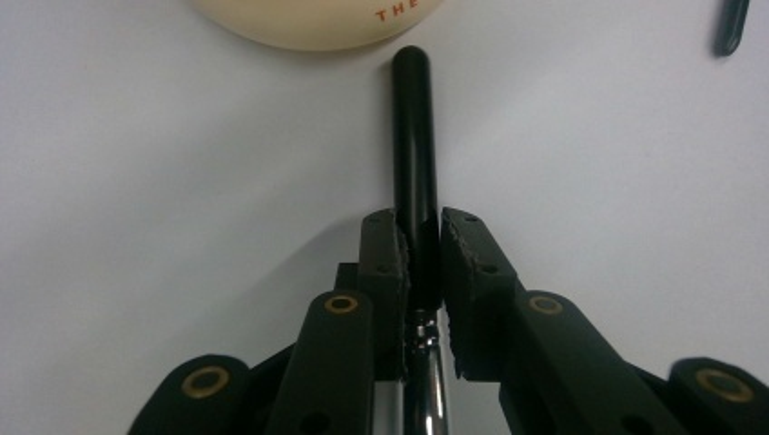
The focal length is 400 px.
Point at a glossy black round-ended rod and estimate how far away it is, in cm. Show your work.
Location: (412, 98)
Endpoints: (407, 47), (421, 308)
Apparent span = sqrt((421 - 407)^2 + (308 - 47)^2) = 261 px
Real span: about 6.2 cm
Depth = focal length * real span / apparent span = 400 * 6.2 / 261 = 9.5 cm
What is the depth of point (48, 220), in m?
0.113
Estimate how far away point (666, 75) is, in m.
0.123
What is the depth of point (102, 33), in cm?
12.3
